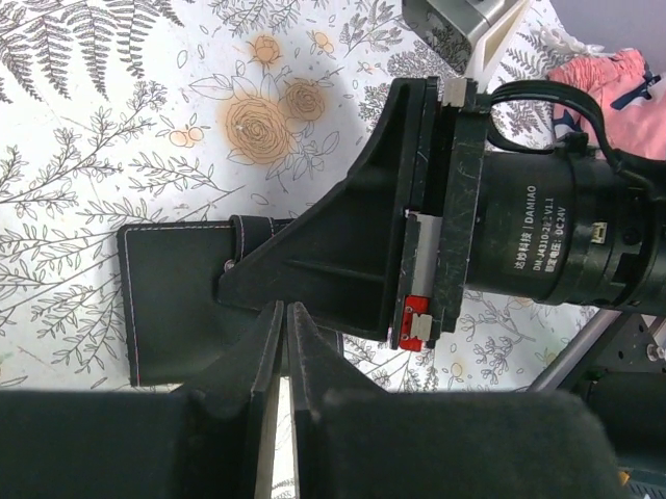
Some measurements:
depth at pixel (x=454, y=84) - 14.9 cm
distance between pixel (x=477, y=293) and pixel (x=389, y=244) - 17.1 cm
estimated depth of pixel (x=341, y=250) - 18.6 cm
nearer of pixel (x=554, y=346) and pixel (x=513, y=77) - pixel (x=554, y=346)
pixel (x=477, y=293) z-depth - 31.9 cm
